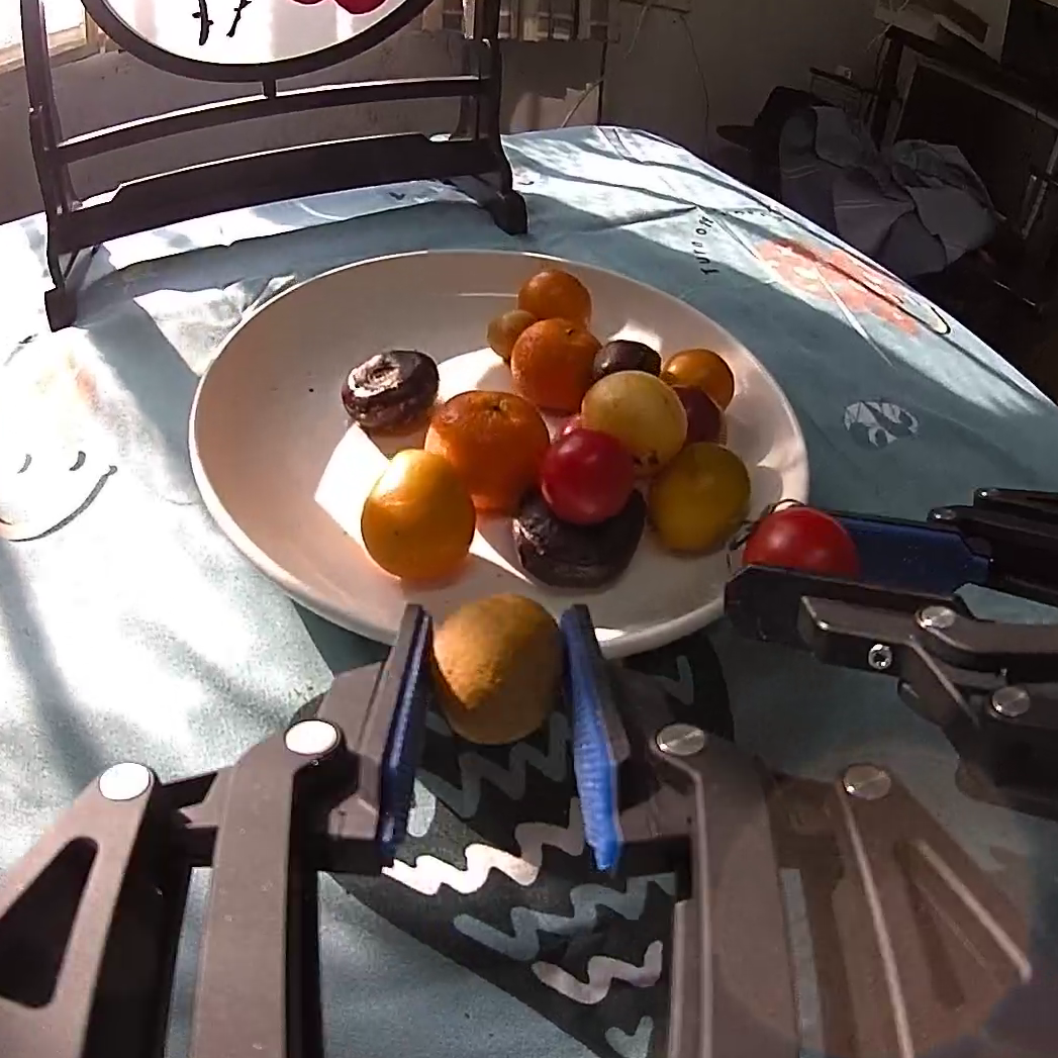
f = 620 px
**If you slide a sheet of paper up over the printed photo from its bottom edge, which of the brown round fruit at column 495, row 654 or the tomato at column 585, row 476 gets hidden first?**
The brown round fruit.

**If the robot shifts sideways to the camera's left, does it go away from or toward the white plate at column 288, row 476?**
Toward.

**Of the two upright gridlines in a rule-of-thirds overlay, which one, left or right, is closer to the white plate at column 288, row 476?**
Left.

**Scanning the photo bottom row first and moving up, which gets encountered later, the tomato at column 585, row 476 or the brown round fruit at column 495, row 654?**
The tomato.

**If a depth cutoff kept only the closer of the tomato at column 585, row 476 and the brown round fruit at column 495, row 654, would the tomato at column 585, row 476 be kept?**
No.

